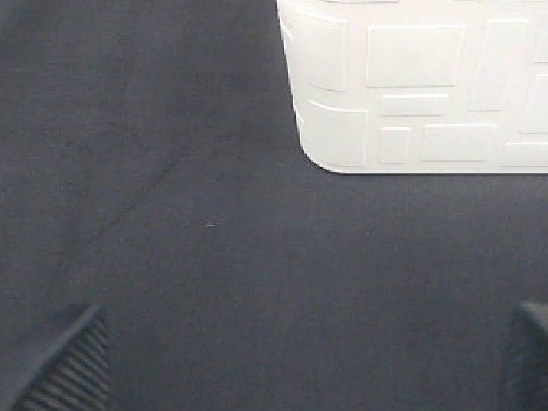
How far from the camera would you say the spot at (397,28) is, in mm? 362 mm
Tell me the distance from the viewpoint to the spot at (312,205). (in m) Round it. 0.47 m
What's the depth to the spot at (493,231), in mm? 446 mm
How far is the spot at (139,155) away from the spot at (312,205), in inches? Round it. 5 in
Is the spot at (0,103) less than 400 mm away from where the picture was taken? no
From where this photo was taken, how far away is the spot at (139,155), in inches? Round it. 20 in
